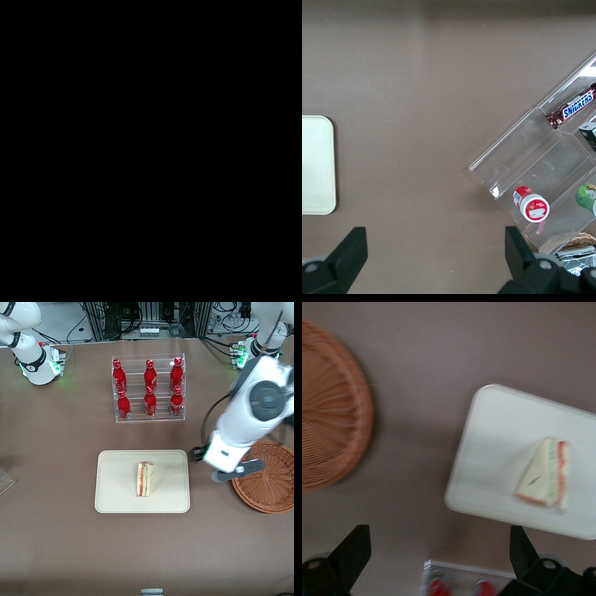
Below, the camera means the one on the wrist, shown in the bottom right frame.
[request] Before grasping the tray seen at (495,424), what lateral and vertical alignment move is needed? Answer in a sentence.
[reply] To face the tray seen at (495,424) head-on, the hand should translate 0.084m to the right and 0.056m up.
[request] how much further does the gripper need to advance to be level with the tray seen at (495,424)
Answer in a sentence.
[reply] To be level with the tray seen at (495,424), the gripper must still advance 0.313m.
